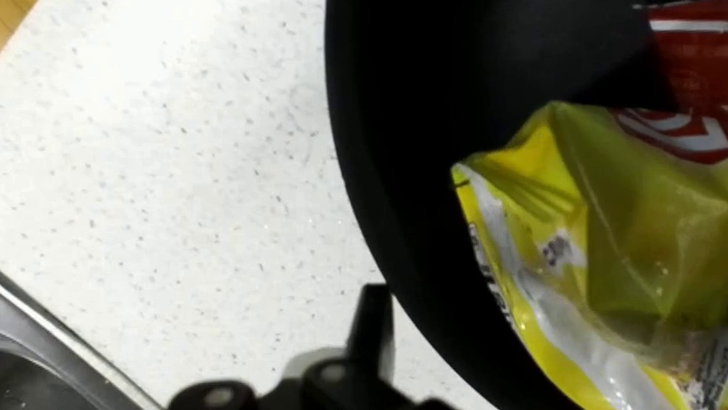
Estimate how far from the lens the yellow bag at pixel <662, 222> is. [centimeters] 14.3 cm.
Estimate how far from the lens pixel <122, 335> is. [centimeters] 35.7 cm.
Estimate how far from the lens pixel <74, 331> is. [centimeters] 37.0 cm.
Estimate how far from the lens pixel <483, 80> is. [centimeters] 21.8 cm.
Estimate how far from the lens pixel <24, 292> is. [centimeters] 36.5 cm.
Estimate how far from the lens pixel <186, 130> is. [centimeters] 28.1 cm.
